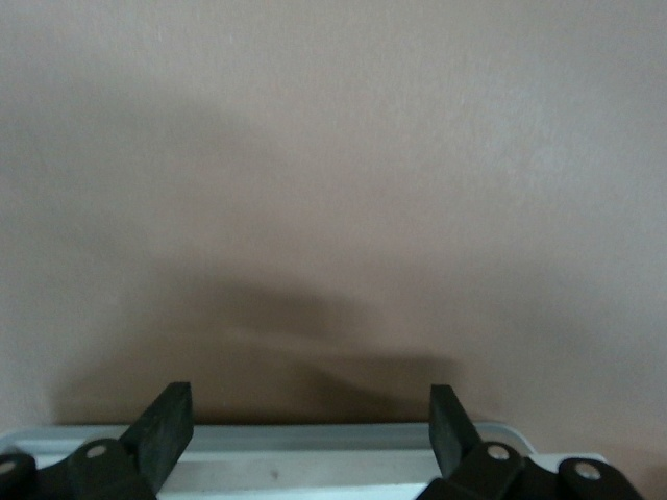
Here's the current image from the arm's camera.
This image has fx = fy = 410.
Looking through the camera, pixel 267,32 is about 17.1 cm away.
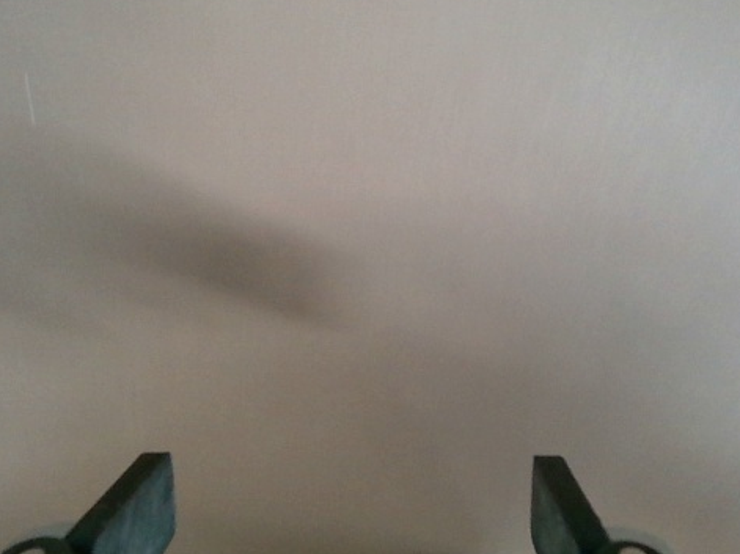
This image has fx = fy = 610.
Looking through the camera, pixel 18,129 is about 20.8 cm away.
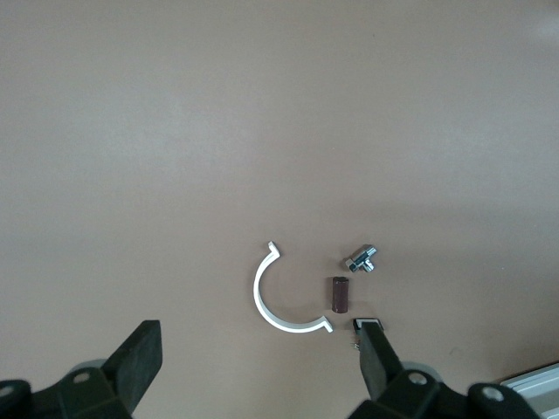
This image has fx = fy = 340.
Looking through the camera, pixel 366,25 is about 57.2 cm away.
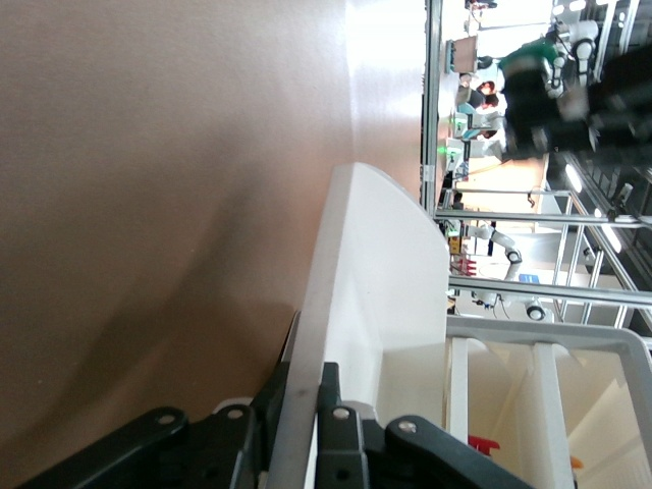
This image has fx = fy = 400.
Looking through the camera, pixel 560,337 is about 32.4 cm away.
